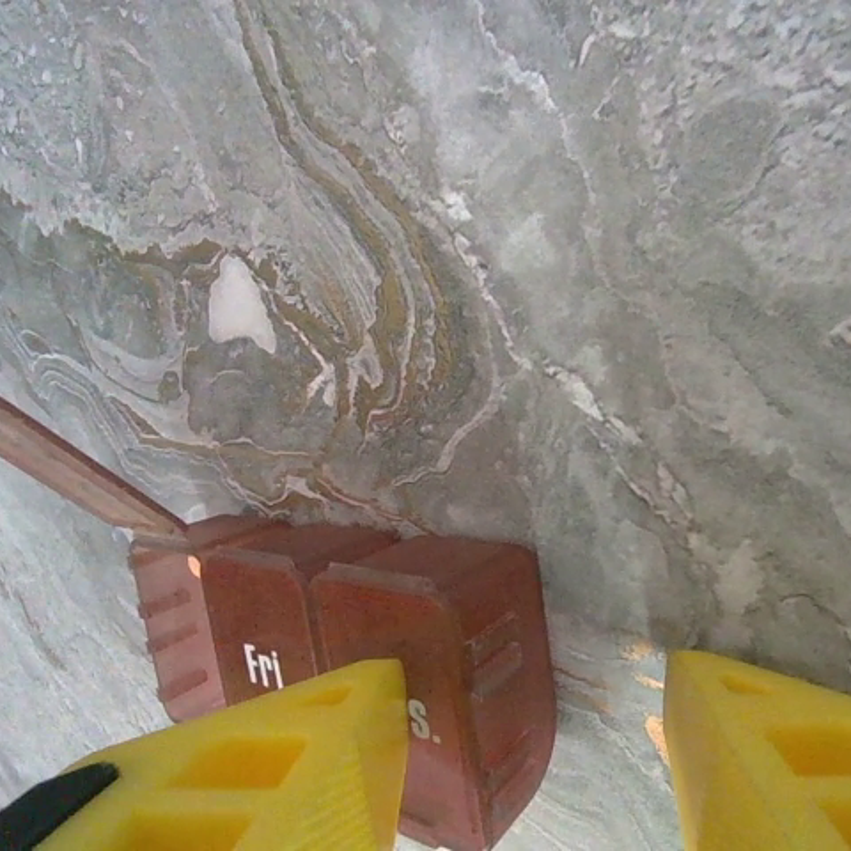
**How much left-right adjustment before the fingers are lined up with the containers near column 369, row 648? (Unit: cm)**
I'd say 2.4 cm to the left.

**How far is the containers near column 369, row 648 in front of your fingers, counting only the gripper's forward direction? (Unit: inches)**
Close to 0.2 in.

